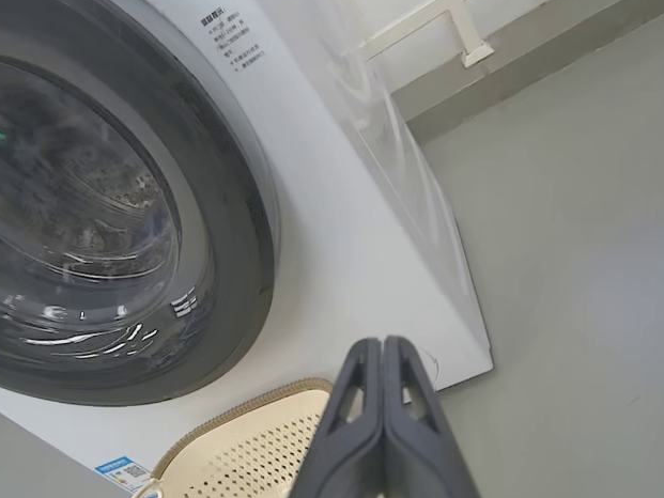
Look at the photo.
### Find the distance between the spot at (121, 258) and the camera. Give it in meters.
0.512m

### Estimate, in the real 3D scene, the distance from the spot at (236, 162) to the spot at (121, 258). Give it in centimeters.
19.3cm

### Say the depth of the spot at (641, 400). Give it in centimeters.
45.5cm

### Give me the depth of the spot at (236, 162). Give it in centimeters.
39.1cm

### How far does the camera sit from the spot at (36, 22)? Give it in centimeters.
35.2cm

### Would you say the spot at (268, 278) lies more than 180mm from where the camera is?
yes

